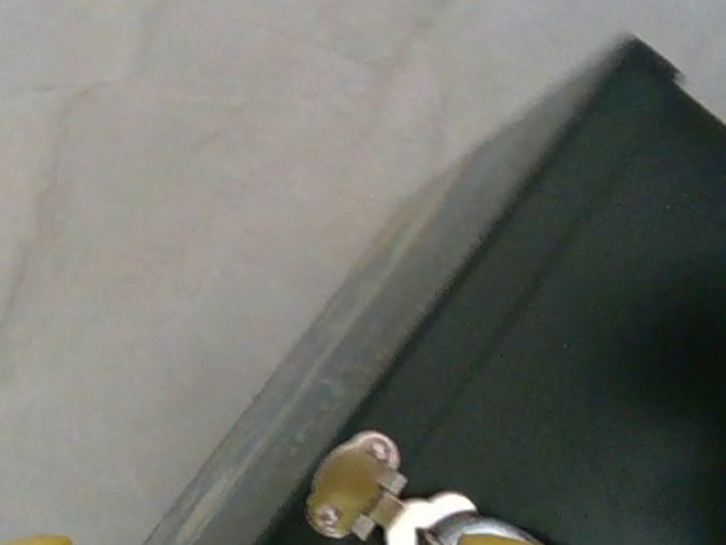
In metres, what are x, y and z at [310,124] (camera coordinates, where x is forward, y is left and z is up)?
(0.342, 0.025, 0.069)

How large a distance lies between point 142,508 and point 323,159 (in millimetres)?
175

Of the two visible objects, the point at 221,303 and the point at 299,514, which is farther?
the point at 221,303

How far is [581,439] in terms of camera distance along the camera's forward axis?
159 millimetres

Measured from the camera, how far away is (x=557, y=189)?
0.165 meters

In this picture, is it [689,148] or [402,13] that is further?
[402,13]

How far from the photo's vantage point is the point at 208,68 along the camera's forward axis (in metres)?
0.336

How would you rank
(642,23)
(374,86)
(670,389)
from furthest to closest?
1. (642,23)
2. (374,86)
3. (670,389)

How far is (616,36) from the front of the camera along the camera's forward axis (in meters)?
0.380

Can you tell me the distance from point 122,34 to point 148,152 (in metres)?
0.058

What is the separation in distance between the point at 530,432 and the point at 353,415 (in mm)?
38

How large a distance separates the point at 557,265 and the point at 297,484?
0.235 feet

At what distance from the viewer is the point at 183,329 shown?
0.317 metres

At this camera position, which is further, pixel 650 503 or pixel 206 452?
pixel 206 452

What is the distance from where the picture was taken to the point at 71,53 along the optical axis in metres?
0.324

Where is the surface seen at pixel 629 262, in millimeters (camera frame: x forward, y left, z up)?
(167, -57, 2)

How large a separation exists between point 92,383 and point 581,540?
22.1 cm

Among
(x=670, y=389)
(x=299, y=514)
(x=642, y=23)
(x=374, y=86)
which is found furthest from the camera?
(x=642, y=23)

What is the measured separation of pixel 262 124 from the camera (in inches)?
13.28

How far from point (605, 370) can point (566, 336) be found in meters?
0.011

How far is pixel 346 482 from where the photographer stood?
0.468ft

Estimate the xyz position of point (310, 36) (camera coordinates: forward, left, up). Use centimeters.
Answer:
(34.8, 2.5, 11.1)

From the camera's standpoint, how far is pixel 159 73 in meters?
0.331
